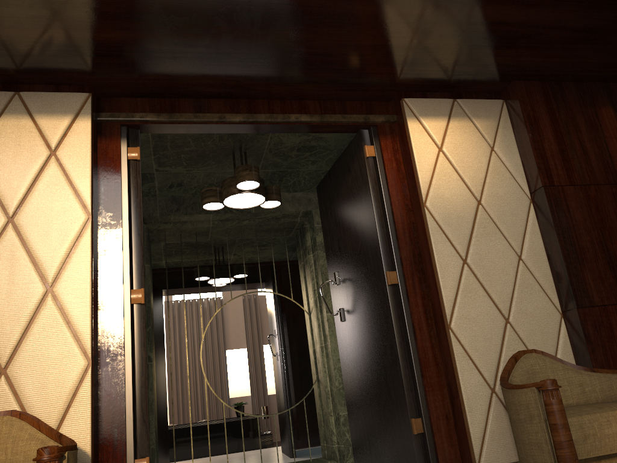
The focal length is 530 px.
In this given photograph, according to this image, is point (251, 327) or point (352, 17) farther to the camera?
point (251, 327)

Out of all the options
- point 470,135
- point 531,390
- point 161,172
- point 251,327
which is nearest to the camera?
point 531,390

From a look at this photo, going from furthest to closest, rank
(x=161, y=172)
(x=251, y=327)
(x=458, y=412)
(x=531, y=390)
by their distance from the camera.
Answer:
1. (x=251, y=327)
2. (x=161, y=172)
3. (x=458, y=412)
4. (x=531, y=390)

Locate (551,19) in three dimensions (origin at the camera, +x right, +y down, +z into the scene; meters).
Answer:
(1.08, -0.94, 2.38)

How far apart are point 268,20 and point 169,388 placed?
2721 millimetres

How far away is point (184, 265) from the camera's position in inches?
163

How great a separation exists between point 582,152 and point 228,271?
8.56ft

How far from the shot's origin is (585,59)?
2.72 metres

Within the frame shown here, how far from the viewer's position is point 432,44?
8.01 ft

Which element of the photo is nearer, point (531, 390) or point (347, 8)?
point (531, 390)

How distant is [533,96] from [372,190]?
3.28 feet

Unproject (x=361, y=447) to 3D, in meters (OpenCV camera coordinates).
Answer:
(0.29, 1.17, 2.90)

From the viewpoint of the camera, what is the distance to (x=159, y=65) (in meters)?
2.35

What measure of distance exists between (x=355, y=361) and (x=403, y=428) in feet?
1.86

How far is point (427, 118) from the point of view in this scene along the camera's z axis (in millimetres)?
2728

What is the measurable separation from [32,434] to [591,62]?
3.00 metres

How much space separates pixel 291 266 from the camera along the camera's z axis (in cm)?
434

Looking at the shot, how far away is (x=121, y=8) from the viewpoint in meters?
2.00

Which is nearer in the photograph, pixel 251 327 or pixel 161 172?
pixel 161 172

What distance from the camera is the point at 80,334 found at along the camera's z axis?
2039mm

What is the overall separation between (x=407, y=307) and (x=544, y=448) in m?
0.87

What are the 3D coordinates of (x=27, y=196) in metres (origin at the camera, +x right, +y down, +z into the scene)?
(-1.14, -0.14, 2.17)

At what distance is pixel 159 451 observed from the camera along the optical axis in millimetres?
3691
